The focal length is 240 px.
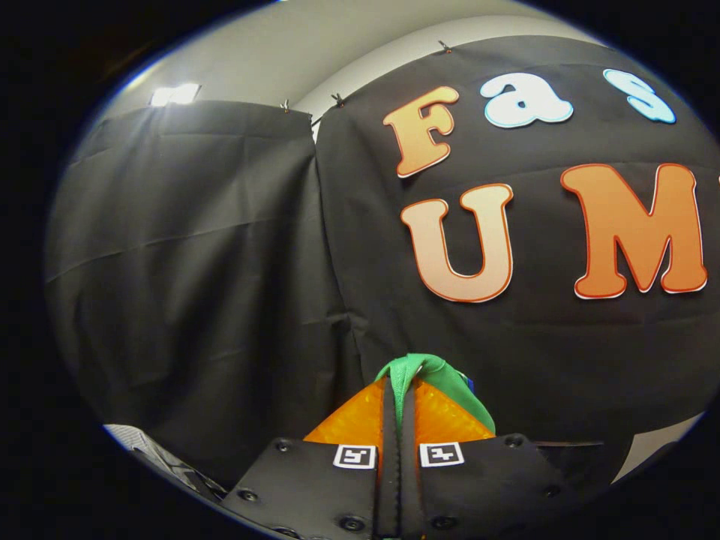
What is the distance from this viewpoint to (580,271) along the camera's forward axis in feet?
1.100

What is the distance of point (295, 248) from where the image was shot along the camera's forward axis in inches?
28.88

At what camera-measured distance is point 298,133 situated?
0.758 m

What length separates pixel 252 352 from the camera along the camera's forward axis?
22.33 inches

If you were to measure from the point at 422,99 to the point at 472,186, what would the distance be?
1.276ft

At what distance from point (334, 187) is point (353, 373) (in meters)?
0.737

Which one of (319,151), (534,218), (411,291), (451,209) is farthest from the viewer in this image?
(319,151)

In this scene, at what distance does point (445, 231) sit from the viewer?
57.0 cm

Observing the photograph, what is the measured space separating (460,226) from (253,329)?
2.004ft

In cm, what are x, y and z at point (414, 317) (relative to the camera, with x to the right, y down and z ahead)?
(16.0, 16.4, 70.0)

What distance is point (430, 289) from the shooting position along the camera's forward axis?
0.630 metres

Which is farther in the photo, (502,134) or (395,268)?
(395,268)

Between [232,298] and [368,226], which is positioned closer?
[232,298]

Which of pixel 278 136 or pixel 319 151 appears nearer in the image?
pixel 278 136

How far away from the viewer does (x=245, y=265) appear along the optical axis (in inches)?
23.60

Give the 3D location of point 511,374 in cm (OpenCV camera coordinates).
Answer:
(39.1, 32.6, 49.3)

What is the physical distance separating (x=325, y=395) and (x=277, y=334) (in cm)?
28.1

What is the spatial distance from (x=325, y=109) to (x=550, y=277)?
1148 millimetres

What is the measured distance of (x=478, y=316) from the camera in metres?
0.547

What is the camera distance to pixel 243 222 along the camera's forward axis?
0.602 m

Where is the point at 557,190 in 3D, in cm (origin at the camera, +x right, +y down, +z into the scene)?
(39.6, -19.5, 34.5)

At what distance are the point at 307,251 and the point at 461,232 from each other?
467 millimetres

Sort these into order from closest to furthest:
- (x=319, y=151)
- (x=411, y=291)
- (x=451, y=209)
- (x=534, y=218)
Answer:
(x=534, y=218) < (x=451, y=209) < (x=411, y=291) < (x=319, y=151)
